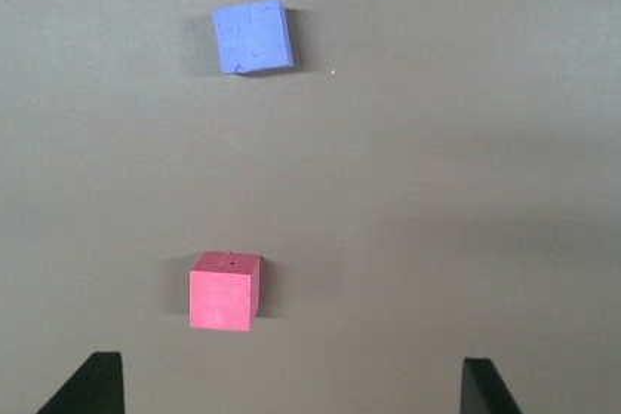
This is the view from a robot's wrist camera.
> Hey, are your fingertips off to the left of the purple-blue cube at [254, 28]?
Options: No | Yes
No
> Answer left or right: which side of the hand is the red-pink cube at [224, 278] on in the photo?
Options: left | right
left
> Which direction in the image, down or up, should the purple-blue cube at [254, 28] be moved toward the red-pink cube at [224, 278]?
Options: up | down
down
